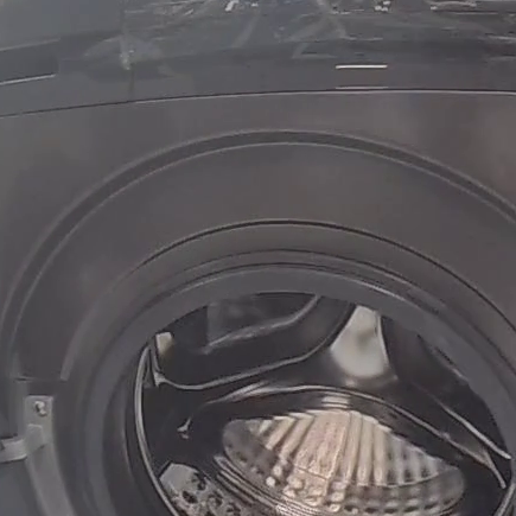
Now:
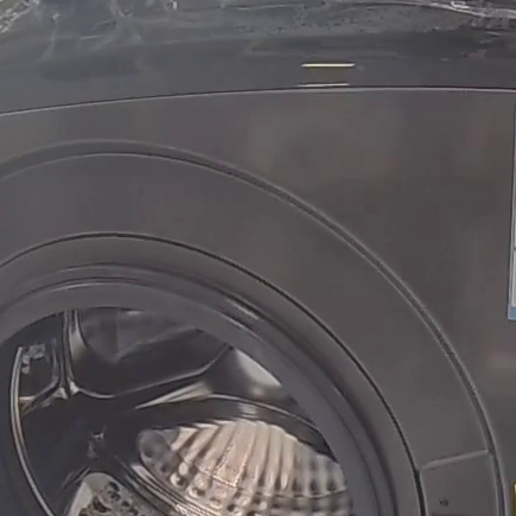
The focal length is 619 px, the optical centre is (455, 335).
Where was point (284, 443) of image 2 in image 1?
[375, 434]
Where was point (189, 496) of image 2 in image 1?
[277, 488]
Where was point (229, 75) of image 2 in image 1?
[433, 74]
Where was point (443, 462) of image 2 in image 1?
out of view
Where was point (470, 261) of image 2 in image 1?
out of view
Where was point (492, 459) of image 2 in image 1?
out of view
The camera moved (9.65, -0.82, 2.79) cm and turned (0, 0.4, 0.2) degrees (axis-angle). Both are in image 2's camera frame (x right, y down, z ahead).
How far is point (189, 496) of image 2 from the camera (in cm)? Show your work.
Match in image 1: (277, 488)
Lens distortion: too large to triangulate
Depth ≈ 64.7 cm
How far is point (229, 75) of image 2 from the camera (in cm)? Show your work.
Match in image 1: (433, 74)
Lens distortion: too large to triangulate
Depth ≈ 28.0 cm
